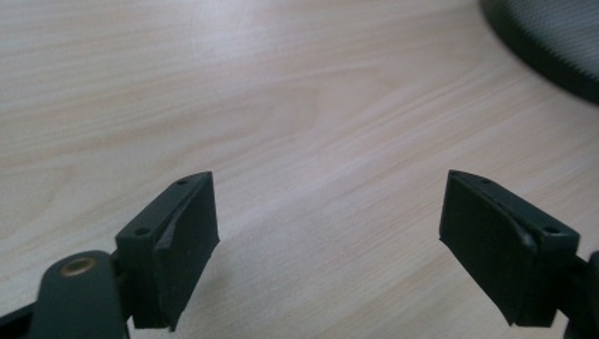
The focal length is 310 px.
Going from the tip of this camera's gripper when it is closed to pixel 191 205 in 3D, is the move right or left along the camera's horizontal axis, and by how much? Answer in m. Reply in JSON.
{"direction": "left", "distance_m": 0.038}

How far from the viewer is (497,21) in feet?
0.781

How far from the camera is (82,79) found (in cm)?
15.5

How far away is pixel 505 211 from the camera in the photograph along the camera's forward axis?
0.238ft

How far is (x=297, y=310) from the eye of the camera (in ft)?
0.398

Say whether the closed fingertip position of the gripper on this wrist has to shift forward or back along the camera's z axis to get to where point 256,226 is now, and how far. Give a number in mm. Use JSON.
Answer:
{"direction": "forward", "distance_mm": 21}

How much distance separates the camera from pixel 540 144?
0.615 ft

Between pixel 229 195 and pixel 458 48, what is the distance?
193 mm

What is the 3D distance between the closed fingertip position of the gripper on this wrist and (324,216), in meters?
0.032

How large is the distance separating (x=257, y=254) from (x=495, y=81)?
0.197m

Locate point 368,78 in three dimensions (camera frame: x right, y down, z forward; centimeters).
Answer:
(4.2, -5.7, 18.9)

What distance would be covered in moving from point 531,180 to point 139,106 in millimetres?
217

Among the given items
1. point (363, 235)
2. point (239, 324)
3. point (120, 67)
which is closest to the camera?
point (239, 324)

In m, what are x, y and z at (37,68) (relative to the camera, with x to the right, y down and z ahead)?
(-0.133, -0.051, 0.154)

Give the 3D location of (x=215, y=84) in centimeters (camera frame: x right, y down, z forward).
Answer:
(-4.6, -4.7, 16.7)

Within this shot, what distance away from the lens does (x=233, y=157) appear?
0.488 feet

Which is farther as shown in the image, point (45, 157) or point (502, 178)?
point (502, 178)

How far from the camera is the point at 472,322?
0.427 feet

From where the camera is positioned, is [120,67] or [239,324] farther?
[120,67]

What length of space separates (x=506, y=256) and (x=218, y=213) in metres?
0.105

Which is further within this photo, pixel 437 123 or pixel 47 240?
pixel 437 123

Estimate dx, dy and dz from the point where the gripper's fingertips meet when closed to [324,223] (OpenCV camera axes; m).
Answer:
(0.002, 0.017, 0.027)

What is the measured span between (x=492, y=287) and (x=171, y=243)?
0.254ft

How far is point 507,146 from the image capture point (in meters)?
0.183

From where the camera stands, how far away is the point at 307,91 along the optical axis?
0.176m

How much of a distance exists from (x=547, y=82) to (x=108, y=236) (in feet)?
0.938

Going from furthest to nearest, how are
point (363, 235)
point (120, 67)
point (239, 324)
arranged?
point (120, 67), point (363, 235), point (239, 324)
